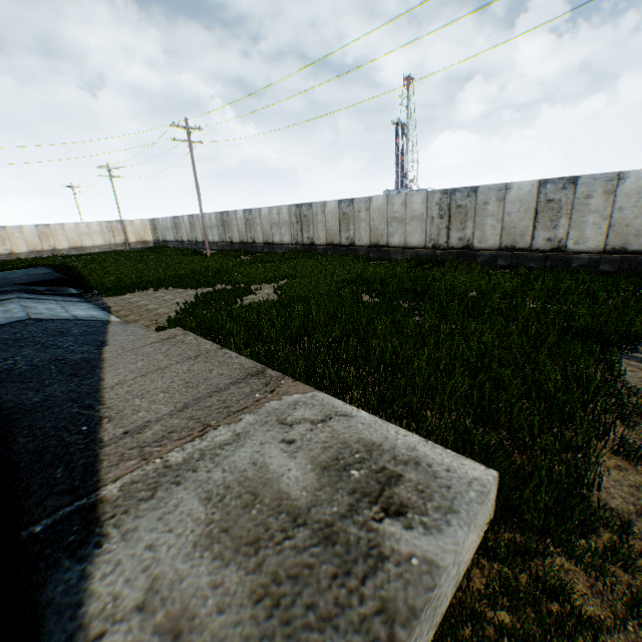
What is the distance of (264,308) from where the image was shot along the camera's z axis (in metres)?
9.81

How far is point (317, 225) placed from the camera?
22.5 m

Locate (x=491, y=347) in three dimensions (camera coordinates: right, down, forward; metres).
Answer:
(3.16, 0.49, 5.96)

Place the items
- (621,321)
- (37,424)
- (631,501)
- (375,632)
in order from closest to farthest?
(375,632), (631,501), (37,424), (621,321)

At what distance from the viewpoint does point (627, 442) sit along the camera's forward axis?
3.68 metres

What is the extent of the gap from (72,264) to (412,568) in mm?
31969

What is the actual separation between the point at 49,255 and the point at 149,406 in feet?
143

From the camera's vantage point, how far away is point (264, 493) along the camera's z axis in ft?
9.22

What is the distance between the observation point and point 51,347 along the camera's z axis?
6645mm

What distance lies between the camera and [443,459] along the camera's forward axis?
10.0 feet

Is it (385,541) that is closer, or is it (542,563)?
(385,541)

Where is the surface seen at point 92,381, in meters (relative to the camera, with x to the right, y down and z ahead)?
(-3.59, 0.96, 5.05)

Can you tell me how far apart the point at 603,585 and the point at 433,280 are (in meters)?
10.7

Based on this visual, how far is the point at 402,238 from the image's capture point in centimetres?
1823

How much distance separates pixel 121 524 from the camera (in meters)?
2.60

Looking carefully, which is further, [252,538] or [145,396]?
[145,396]

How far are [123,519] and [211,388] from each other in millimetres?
2080

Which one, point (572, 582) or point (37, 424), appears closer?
point (572, 582)

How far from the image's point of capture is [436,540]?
232cm

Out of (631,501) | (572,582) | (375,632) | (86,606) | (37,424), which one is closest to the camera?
(375,632)

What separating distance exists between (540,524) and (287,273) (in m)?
14.2

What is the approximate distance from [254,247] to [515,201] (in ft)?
66.6

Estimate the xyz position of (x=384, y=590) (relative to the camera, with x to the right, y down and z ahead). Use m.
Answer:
(0.40, 1.71, 2.04)
